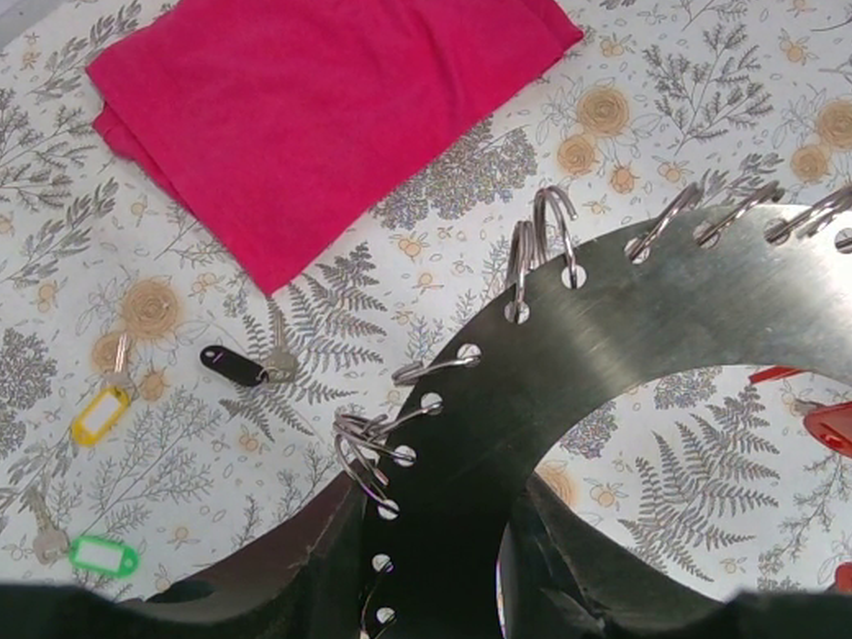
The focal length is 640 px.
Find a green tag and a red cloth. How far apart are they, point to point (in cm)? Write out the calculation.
Green tag: at (102, 556), depth ≈ 44.2 cm
Red cloth: at (279, 110), depth ≈ 45.5 cm
Gap in the image plane ≈ 33.9 cm
Depth gap = 45.5 − 44.2 = 1.3 cm
Straight-line distance = √(gap in the image plane² + depth gap²) = √(33.9² + 1.3²) = 33.9 cm
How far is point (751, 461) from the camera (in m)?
0.45
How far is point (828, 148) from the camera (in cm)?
47.8
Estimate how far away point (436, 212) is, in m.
0.47
